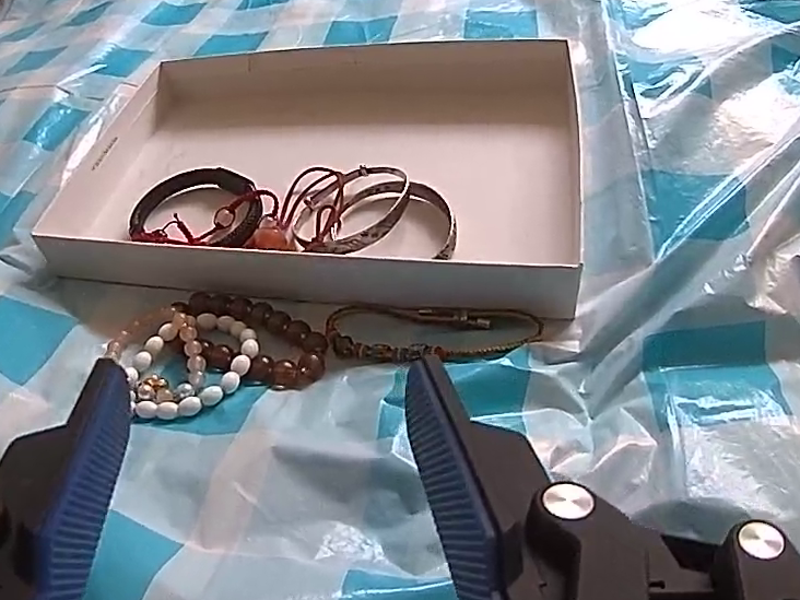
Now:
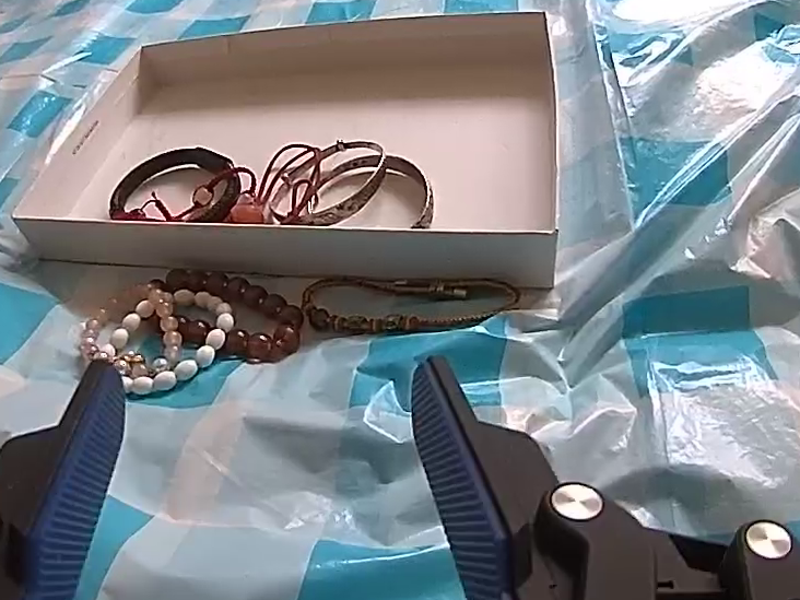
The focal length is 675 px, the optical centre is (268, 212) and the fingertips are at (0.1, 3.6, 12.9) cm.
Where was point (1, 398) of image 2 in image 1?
[22, 419]
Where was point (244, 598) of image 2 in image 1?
out of view
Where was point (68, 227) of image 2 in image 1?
[87, 247]
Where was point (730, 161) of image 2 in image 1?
[748, 195]
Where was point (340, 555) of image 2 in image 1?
[370, 585]
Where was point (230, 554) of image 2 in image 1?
[262, 584]
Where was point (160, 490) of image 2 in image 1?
[190, 519]
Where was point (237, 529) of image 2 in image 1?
[269, 559]
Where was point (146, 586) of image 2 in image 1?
out of view
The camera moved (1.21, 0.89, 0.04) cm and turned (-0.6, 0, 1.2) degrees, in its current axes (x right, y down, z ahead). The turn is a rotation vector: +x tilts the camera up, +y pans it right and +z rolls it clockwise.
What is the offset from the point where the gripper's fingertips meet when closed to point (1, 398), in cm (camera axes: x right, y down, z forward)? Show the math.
Match in image 1: (22, 419)
Lens distortion: too large to triangulate
Estimated depth ≈ 26.8 cm
Right of the camera ≈ -11.6 cm
Down from the camera ≈ 8.1 cm
Offset = (right, down, depth) - fingertips = (-11.6, 8.1, 26.8) - (0.1, 3.6, 12.9) = (-11.7, 4.5, 13.9) cm
Would the fingertips close on that exact spot? no
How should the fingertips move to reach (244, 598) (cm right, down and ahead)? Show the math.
Match in image 1: out of view, so can't triangulate
Estimated depth ≈ 17.3 cm
Right of the camera ≈ -0.7 cm
Down from the camera ≈ 11.2 cm
Offset = (right, down, depth) - fingertips = (-0.7, 11.2, 17.3) - (0.1, 3.6, 12.9) = (-0.8, 7.6, 4.4) cm
Would the fingertips close on that exact spot? no
